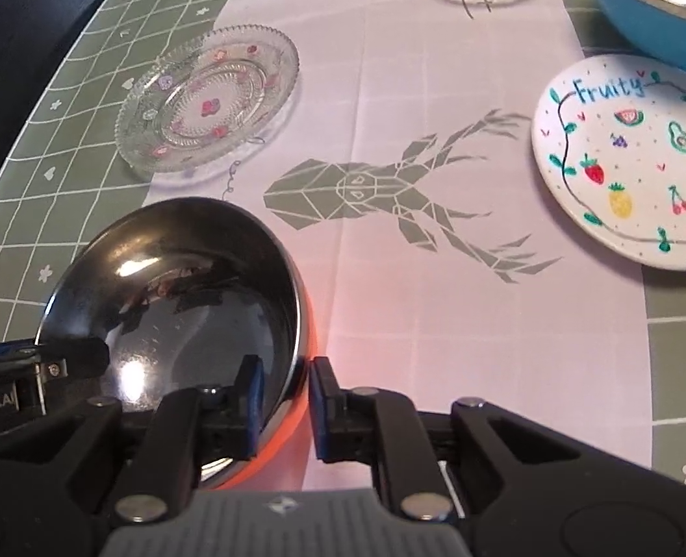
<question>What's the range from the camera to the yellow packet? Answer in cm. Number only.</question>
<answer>Yellow packet not visible</answer>
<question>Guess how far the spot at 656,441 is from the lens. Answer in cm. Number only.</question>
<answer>17.7</answer>
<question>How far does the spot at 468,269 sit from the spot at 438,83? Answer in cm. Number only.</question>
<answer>13.3</answer>
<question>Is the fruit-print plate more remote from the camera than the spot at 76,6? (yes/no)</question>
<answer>No</answer>
